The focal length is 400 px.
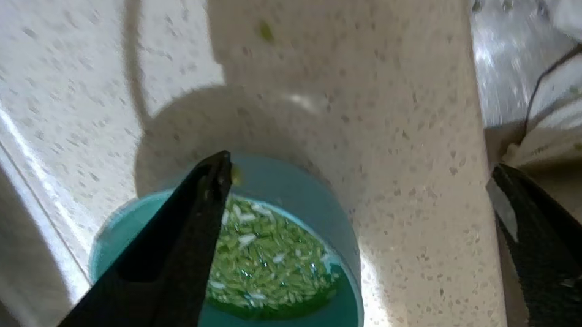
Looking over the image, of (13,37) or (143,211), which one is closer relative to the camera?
(143,211)

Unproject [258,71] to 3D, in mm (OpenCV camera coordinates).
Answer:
(-14, -40, 177)

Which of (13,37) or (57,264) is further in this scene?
(57,264)

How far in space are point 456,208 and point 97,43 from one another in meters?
0.182

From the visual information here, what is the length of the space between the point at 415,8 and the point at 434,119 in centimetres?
4.6

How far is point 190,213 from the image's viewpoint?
0.094m

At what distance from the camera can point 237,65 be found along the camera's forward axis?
17.8 cm

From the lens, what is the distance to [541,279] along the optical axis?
0.282 feet

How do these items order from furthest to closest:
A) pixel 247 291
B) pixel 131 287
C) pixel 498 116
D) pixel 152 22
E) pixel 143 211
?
pixel 498 116, pixel 247 291, pixel 152 22, pixel 143 211, pixel 131 287

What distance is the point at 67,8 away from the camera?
18.2 centimetres

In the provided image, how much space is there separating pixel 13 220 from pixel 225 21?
169 millimetres

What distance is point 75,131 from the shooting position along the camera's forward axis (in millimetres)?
206

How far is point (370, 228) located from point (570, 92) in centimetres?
28.0

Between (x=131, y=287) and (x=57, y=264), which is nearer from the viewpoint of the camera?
(x=131, y=287)

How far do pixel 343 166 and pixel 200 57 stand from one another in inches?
3.16

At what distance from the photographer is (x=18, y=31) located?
7.49 inches

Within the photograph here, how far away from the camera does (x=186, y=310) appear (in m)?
0.084

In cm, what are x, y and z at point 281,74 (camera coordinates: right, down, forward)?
(-0.4, -3.9, 17.6)

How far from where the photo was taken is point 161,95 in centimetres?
19.1

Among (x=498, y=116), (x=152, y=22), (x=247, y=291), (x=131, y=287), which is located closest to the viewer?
(x=131, y=287)

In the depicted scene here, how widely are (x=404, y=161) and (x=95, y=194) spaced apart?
16.2 cm

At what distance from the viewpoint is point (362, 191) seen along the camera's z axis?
189mm

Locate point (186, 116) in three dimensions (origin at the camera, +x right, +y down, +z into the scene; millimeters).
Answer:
(-49, -22, 193)
